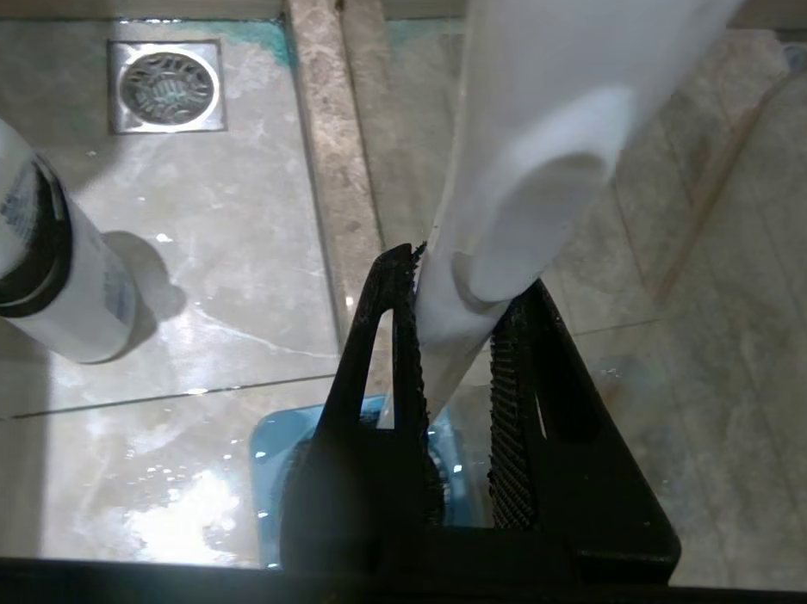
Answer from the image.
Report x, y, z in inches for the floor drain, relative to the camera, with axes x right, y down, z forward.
(-8.2, -6.9, 19.9)

